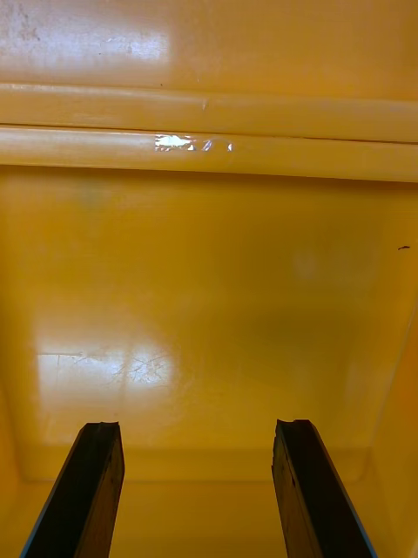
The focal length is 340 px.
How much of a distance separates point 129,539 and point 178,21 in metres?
0.357

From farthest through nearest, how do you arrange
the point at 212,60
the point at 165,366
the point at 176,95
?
the point at 165,366, the point at 212,60, the point at 176,95

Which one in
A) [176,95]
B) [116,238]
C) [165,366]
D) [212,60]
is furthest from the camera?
[165,366]

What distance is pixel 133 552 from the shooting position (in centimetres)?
26.3

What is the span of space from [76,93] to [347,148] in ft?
0.358

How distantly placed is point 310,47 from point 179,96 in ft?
0.321

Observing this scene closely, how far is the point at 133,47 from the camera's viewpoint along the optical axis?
0.178 metres

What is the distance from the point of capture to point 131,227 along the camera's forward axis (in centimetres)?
21.4

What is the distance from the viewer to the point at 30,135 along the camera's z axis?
134 mm

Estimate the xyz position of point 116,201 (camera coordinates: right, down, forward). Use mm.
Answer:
(-51, -41, 207)

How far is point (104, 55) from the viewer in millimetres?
179

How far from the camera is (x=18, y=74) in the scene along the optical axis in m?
0.181

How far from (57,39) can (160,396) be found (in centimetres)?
23.8

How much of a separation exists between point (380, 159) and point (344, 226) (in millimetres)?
81

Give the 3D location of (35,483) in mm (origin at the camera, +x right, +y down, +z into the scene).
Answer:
(-142, 183, 291)

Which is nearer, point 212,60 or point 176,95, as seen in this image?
point 176,95

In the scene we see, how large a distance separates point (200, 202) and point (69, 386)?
0.170 m

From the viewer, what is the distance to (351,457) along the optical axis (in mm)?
293

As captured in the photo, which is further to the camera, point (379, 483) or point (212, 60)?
point (379, 483)

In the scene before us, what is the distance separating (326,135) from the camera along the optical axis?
136 mm

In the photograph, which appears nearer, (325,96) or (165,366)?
(325,96)

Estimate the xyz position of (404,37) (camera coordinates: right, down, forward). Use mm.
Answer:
(109, -124, 180)

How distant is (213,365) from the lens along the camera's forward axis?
25.4cm
